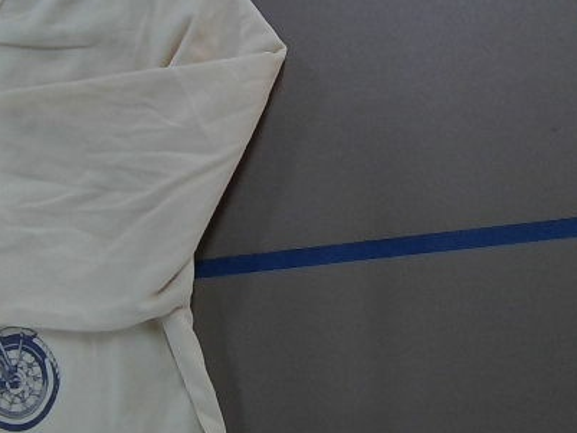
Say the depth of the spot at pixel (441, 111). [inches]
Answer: 14.1 in.
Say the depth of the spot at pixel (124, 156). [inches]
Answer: 14.0 in.
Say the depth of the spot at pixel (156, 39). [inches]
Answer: 14.2 in.
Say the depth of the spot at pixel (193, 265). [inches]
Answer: 13.5 in.
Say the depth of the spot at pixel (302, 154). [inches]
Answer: 14.2 in.
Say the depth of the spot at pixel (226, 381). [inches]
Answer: 13.8 in.
